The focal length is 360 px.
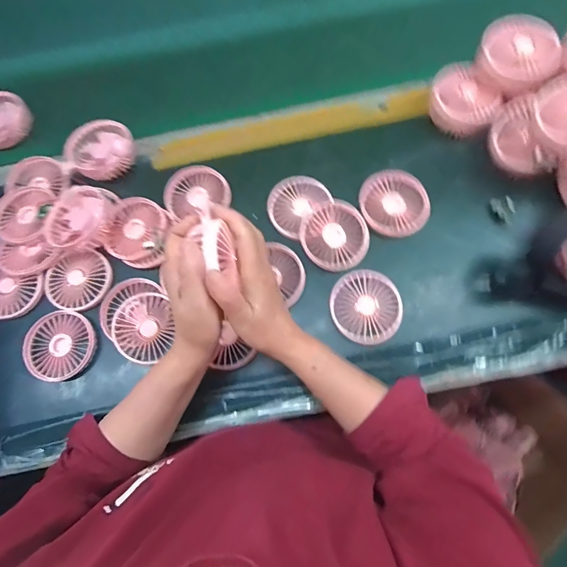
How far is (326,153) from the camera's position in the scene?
1.746ft

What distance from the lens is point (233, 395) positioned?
1.443 feet

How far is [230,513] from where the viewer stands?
0.260 m

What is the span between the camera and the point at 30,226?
19.43 inches

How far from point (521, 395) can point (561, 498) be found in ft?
0.848

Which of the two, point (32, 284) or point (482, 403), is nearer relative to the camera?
point (32, 284)

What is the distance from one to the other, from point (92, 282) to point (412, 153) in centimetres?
48.2

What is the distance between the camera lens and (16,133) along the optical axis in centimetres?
55.1

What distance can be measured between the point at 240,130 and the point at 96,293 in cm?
30.9

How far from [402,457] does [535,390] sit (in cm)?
84.5

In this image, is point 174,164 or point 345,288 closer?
point 345,288

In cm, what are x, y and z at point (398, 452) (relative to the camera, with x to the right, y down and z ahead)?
(11.3, 16.5, 34.8)

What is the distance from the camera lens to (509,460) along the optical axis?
93.6 cm

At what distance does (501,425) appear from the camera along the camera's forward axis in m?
0.981

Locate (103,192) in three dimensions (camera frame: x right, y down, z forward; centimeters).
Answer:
(-24.9, -12.6, 49.2)

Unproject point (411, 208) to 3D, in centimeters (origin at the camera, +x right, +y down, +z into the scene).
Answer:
(17.4, -10.2, 48.4)

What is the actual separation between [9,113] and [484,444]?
4.147 feet

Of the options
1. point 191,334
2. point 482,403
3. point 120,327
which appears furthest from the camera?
point 482,403

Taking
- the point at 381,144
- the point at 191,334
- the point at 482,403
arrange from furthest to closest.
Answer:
the point at 482,403 > the point at 381,144 > the point at 191,334

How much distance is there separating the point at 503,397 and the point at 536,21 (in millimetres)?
921

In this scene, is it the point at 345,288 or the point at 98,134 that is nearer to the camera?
the point at 345,288

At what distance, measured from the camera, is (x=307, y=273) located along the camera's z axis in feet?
1.536

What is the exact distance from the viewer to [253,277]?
342mm
